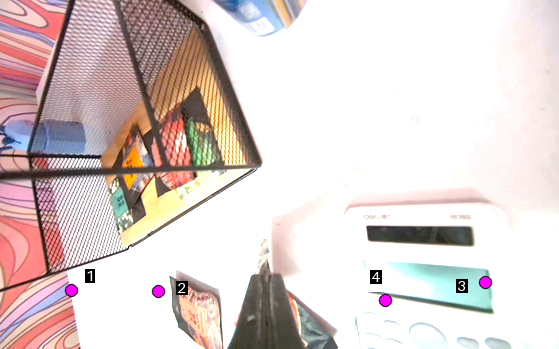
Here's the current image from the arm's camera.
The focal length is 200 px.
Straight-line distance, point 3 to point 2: 14.2 inches.
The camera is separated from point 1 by 20.2 inches.
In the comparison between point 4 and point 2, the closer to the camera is point 4.
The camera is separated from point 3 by 4.1 inches.
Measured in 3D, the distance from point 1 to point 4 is 29.2 inches.
